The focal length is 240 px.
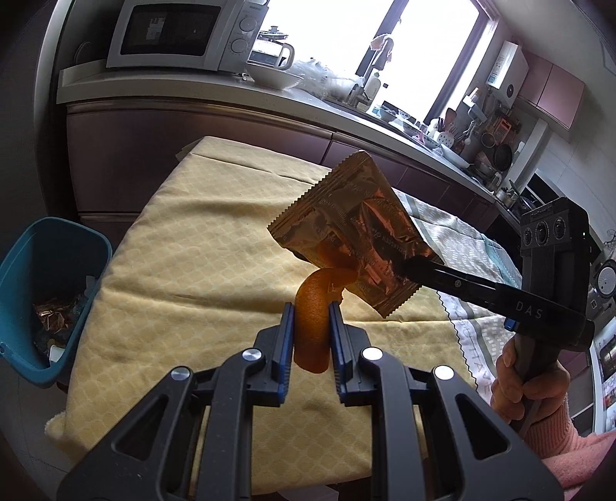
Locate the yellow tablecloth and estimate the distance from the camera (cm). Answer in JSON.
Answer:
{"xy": [184, 269], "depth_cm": 17.1}

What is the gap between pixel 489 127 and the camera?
4.547 ft

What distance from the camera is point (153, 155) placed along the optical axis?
0.443 metres

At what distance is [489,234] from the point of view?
1.301 metres

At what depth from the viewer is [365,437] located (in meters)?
0.127

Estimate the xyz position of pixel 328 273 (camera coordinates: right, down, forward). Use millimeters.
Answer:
(11, 14, 140)

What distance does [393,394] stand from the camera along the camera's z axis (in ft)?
0.195

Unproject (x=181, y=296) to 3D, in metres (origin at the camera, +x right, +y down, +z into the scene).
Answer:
(-0.094, 0.034, 0.154)

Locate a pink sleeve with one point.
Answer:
(556, 434)

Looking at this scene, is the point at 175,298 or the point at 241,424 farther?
the point at 175,298

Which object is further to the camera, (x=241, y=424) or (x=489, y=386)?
(x=489, y=386)

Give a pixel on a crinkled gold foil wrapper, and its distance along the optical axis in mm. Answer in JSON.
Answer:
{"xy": [354, 231], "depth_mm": 158}

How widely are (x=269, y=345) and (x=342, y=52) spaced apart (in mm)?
1385

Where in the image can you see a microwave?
(184, 35)

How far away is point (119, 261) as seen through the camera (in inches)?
5.75

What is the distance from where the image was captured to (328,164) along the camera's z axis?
660mm

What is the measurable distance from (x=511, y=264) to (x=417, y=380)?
2.596ft

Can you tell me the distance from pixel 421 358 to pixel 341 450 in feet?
0.407

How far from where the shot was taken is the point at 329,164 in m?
0.658

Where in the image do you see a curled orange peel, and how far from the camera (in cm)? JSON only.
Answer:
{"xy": [313, 308], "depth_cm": 11.3}

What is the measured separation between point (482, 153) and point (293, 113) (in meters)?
1.881

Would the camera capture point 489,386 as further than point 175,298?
Yes

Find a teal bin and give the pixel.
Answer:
[47, 292]
